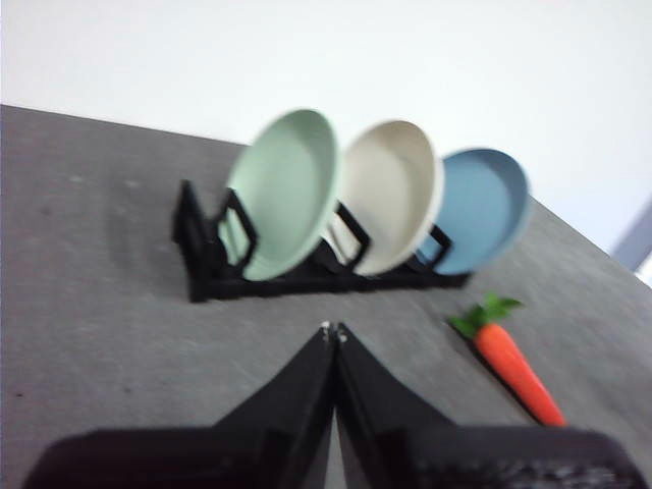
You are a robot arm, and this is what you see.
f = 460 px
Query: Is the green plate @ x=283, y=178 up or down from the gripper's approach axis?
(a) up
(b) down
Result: (b)
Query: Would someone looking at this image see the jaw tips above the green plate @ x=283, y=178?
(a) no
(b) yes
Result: (a)
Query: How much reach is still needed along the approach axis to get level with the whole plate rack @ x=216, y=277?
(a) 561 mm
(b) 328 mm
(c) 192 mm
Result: (b)
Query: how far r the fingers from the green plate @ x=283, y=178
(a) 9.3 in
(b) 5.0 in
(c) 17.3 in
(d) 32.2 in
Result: (c)
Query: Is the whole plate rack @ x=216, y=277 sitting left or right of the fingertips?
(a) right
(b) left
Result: (b)
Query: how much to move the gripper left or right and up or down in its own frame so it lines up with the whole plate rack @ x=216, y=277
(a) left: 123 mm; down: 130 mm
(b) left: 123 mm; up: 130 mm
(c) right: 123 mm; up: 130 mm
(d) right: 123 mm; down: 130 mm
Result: (a)
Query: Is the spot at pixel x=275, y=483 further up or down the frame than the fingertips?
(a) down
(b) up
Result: (a)
